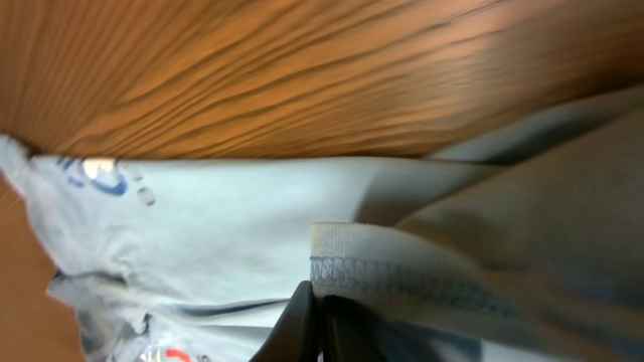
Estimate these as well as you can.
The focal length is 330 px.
[INFO] closest between the spot at pixel (112, 181) and the spot at pixel (598, 68): the spot at pixel (598, 68)
[INFO] farther item, the spot at pixel (619, 299) vs the spot at pixel (237, 324): the spot at pixel (237, 324)
[INFO] the spot at pixel (540, 177) distance from lens: 9.6 cm
